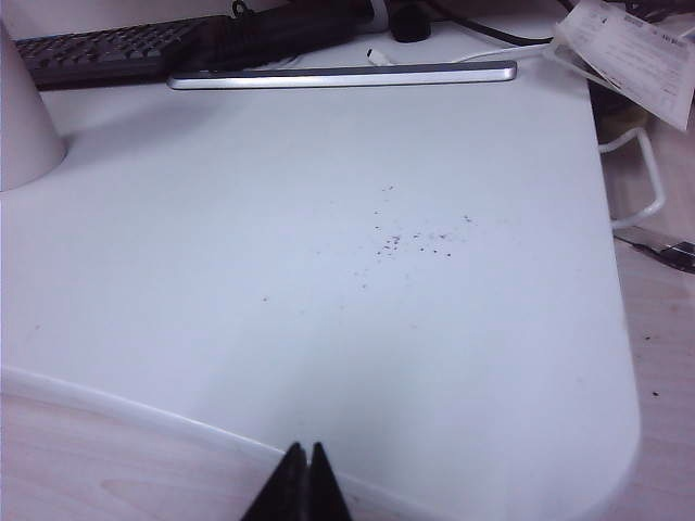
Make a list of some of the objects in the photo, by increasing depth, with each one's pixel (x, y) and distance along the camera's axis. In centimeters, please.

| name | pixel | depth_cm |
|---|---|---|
| white cable | [647, 152] | 29.7 |
| white cylindrical container | [30, 147] | 34.2 |
| white paper tag | [653, 67] | 35.4 |
| silver metal bar | [496, 71] | 36.1 |
| white cable | [522, 51] | 39.2 |
| black cable | [516, 40] | 40.0 |
| black keyboard | [151, 50] | 45.4 |
| black plastic cap | [408, 24] | 45.4 |

